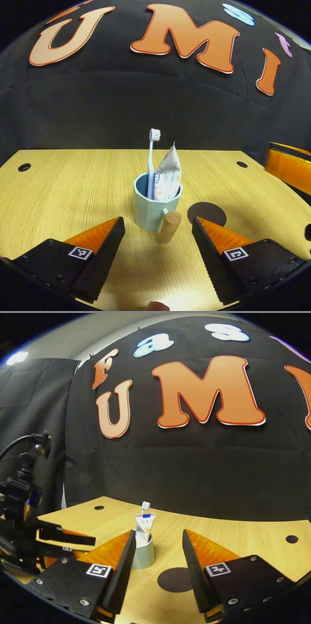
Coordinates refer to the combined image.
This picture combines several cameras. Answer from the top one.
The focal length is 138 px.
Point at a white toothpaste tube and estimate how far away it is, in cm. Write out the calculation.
Location: (168, 175)
Edge pixels: (155, 170), (181, 172)
Span in pixels = sqrt((181 - 155)^2 + (172 - 170)^2) = 26 px
Real span: about 3.9 cm
Distance = focal length * real span / span in pixels = 138 * 3.9 / 26 = 20.7 cm
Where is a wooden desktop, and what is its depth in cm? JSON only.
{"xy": [56, 194], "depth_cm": 26.1}
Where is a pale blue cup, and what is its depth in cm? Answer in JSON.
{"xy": [149, 209], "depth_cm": 19.7}
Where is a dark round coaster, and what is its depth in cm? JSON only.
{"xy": [206, 212], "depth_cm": 29.4}
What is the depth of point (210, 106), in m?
0.487
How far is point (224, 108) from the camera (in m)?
0.508
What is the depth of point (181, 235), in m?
0.230
